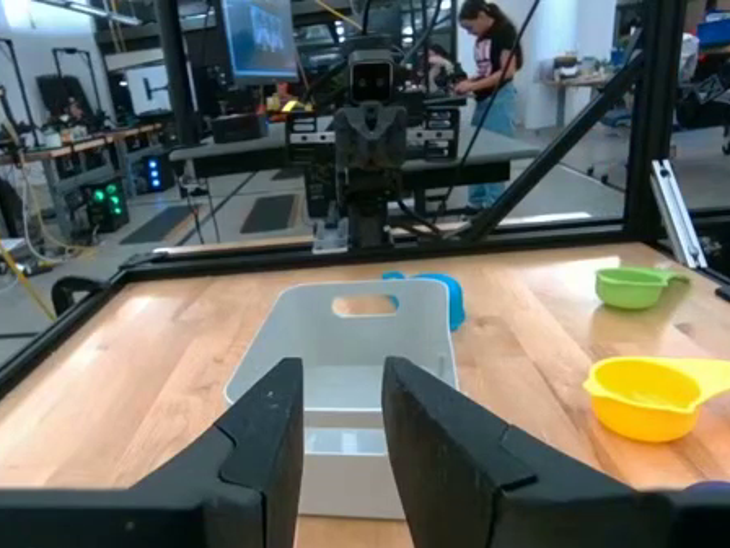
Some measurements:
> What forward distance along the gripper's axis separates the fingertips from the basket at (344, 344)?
32.9 cm
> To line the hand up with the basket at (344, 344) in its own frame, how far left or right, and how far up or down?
right 3.2 cm / down 14.2 cm
